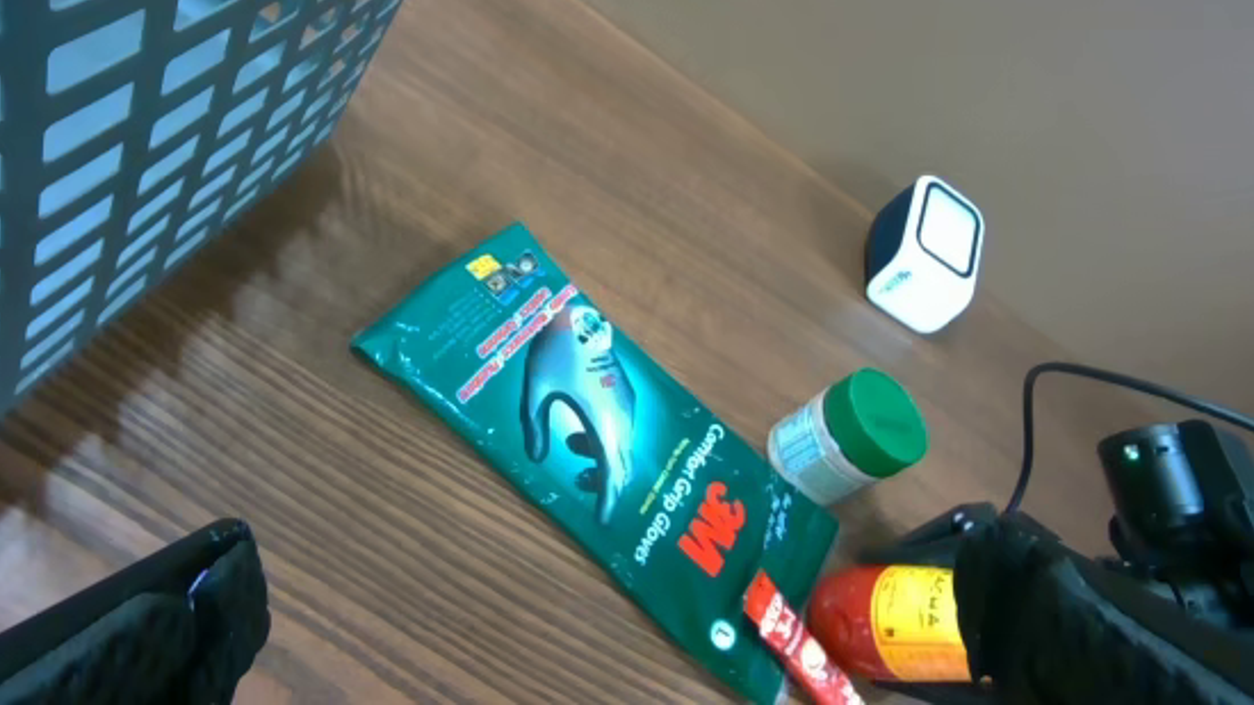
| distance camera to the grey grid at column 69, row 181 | 207 mm. |
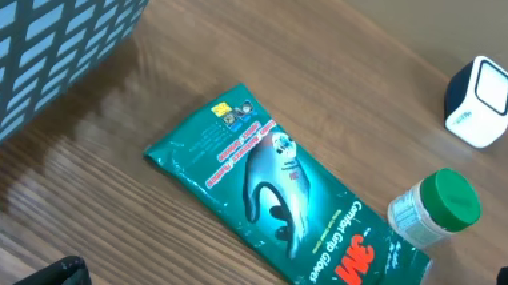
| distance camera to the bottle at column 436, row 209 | 444 mm. |
